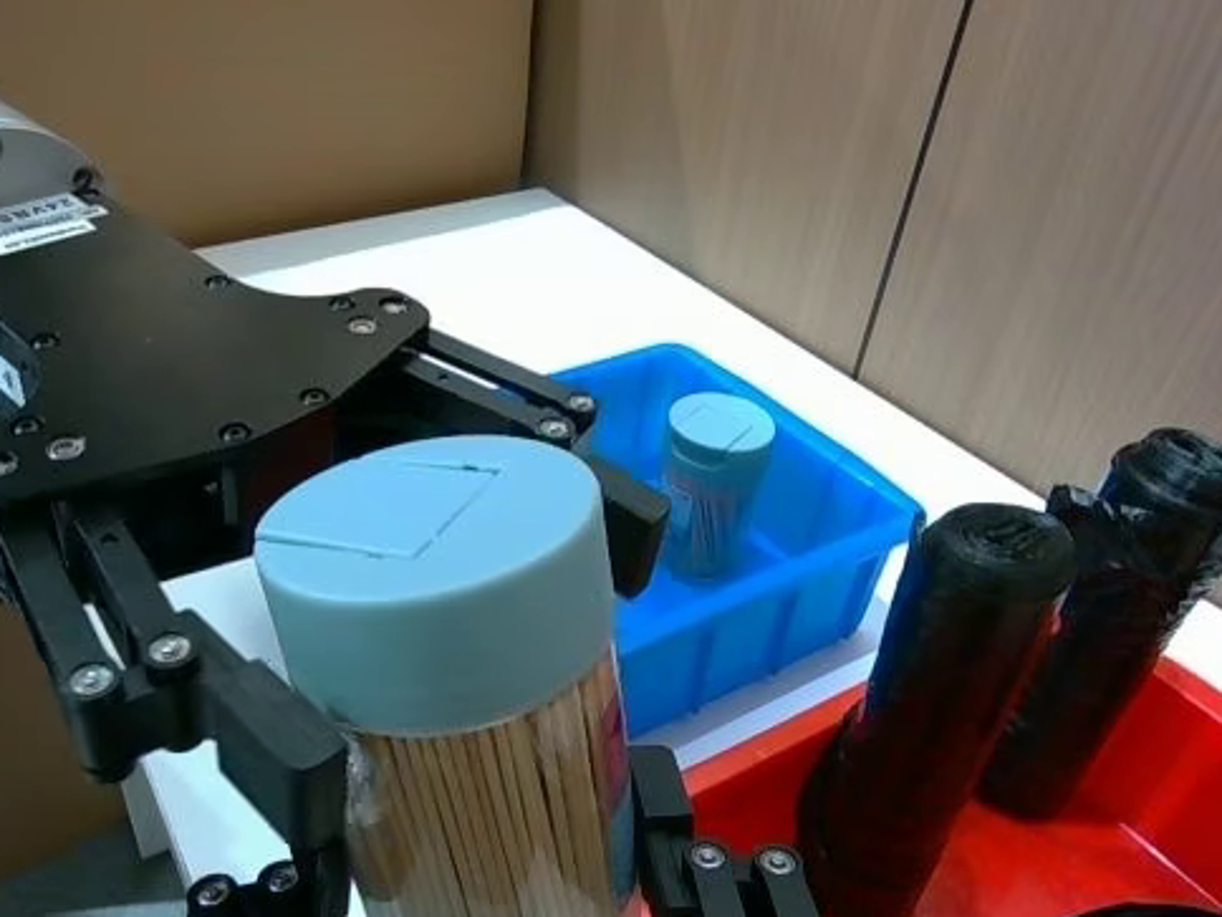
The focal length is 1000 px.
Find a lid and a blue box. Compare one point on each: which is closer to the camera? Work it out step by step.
Lid: pixel (433, 569), depth ≈ 11.6 cm
Blue box: pixel (698, 642), depth ≈ 39.2 cm
Comparison: 11.6 < 39.2
Closer to the camera: lid
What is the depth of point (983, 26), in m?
0.518
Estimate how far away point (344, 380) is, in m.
0.169
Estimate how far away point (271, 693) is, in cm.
11.8
